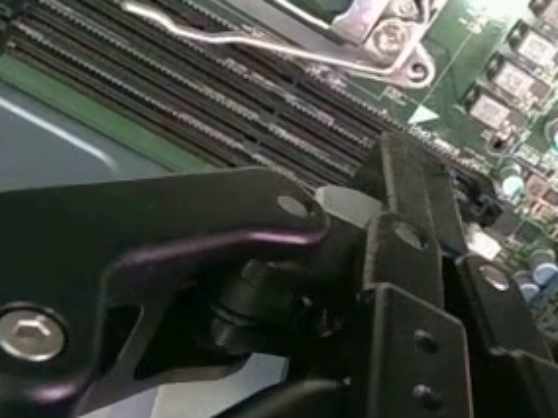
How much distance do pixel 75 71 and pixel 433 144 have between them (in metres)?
0.10

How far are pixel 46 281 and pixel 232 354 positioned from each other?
3.7 cm

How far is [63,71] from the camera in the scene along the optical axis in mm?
222

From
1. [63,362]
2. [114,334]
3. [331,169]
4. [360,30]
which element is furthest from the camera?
[331,169]

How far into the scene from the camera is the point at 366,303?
9.9 centimetres

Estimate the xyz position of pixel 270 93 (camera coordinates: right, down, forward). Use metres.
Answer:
(-0.002, -0.033, 0.220)

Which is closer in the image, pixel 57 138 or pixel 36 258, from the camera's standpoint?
pixel 36 258

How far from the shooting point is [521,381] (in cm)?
9.5

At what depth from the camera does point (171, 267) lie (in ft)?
0.31

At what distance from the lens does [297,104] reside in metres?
0.22

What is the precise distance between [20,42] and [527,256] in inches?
6.34

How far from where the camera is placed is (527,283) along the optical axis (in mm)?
236

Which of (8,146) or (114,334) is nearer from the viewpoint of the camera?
(114,334)

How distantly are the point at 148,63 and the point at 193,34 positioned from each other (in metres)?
0.02

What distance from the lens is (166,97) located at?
223 mm

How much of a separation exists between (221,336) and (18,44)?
140 millimetres

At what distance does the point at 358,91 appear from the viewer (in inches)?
8.63

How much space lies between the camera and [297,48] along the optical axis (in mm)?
214

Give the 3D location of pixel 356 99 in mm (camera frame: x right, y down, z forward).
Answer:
(22, -31, 220)

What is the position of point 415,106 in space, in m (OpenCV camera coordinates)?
(0.039, -0.029, 0.220)

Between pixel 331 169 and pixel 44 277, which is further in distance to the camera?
pixel 331 169

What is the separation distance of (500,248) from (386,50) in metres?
0.07

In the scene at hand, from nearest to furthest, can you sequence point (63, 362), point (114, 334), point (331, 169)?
point (63, 362)
point (114, 334)
point (331, 169)
